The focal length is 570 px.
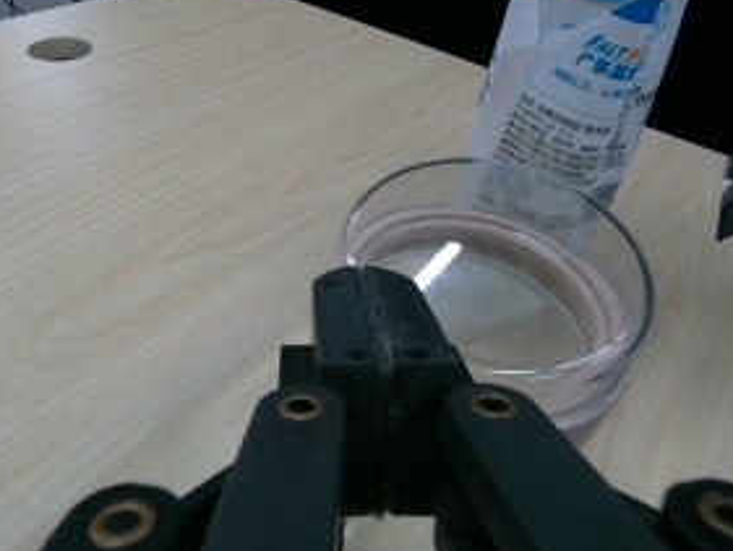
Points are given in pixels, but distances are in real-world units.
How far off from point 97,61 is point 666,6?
0.408 metres

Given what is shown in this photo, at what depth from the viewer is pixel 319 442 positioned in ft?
0.215

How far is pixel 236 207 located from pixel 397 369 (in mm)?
255

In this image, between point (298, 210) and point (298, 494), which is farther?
point (298, 210)

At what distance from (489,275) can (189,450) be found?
0.413ft

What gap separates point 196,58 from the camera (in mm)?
461

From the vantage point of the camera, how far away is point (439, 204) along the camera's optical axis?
174mm

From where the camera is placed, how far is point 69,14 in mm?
497

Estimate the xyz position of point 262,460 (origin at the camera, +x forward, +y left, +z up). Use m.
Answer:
(0.062, 0.012, -0.021)

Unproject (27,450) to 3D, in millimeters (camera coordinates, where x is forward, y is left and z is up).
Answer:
(196, 124, -64)

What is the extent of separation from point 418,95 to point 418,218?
0.319 metres

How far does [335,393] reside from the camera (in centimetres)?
8.1

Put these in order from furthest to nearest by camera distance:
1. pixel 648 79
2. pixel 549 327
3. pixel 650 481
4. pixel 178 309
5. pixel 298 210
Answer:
pixel 298 210, pixel 178 309, pixel 650 481, pixel 648 79, pixel 549 327

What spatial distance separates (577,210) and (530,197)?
0.013 metres

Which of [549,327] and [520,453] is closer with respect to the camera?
[520,453]

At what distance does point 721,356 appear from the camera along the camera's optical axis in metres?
0.281

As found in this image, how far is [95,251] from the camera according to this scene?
27.5 centimetres

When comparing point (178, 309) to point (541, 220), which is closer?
point (541, 220)

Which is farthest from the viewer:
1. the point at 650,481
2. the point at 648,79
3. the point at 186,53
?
the point at 186,53

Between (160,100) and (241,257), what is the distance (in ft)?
0.597

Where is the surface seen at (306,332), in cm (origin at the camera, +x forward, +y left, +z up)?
(25.7, 2.8, -2.6)

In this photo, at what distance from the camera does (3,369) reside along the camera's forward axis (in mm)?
218

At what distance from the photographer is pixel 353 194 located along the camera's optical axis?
1.125ft
